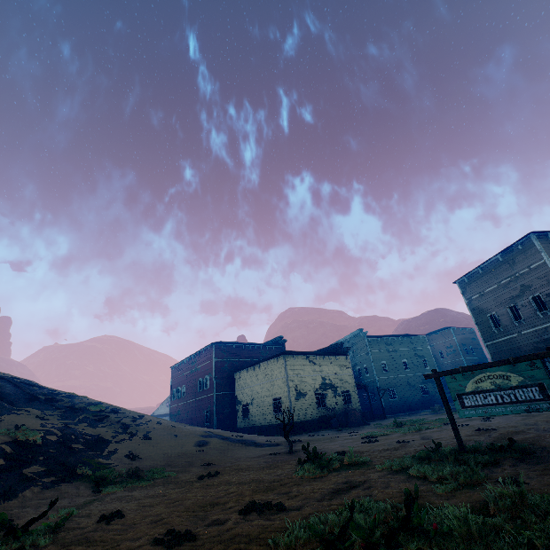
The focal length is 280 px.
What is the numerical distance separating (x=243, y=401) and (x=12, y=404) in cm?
2153

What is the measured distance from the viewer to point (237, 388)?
34322 mm

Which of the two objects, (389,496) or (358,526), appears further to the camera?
(389,496)

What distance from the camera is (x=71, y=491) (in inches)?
369

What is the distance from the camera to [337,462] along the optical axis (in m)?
8.62

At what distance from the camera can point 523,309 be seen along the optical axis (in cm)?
2129

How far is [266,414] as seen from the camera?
1143 inches

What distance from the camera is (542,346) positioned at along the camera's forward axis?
793 inches

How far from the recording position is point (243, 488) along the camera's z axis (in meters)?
7.52

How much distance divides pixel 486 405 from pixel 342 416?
2142 cm

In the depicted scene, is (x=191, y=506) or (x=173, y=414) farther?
(x=173, y=414)

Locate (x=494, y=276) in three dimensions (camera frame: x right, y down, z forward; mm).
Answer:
(18192, 190, 23513)

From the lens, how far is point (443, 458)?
7.67 metres

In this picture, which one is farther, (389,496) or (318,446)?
(318,446)

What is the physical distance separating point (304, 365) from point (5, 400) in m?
22.9

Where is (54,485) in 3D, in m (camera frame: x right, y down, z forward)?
(-7.55, 7.25, 9.75)

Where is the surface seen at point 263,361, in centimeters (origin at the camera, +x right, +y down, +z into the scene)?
(-129, 947, 3076)

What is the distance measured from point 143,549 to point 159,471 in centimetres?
890

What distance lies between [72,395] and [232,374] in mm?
19211

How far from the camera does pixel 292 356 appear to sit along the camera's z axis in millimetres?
29118

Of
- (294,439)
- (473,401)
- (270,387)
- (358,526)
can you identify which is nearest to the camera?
(358,526)

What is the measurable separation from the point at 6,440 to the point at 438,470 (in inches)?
584

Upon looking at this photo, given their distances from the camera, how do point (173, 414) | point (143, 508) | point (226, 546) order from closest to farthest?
point (226, 546) → point (143, 508) → point (173, 414)
